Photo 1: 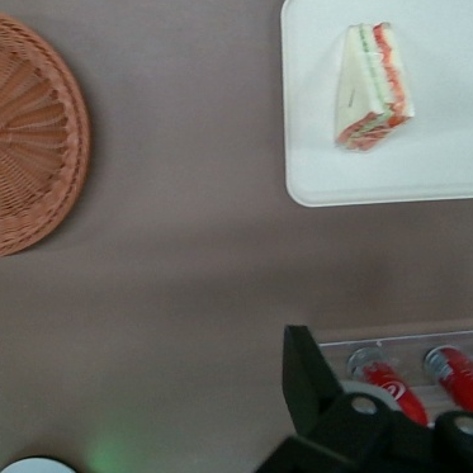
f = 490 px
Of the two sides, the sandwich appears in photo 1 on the right.
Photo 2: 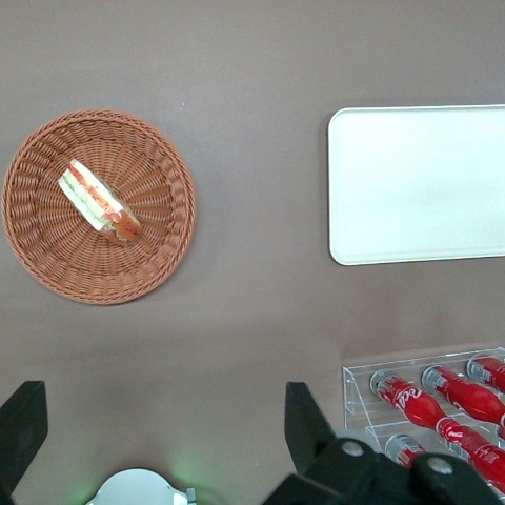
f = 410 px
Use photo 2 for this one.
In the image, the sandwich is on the left.
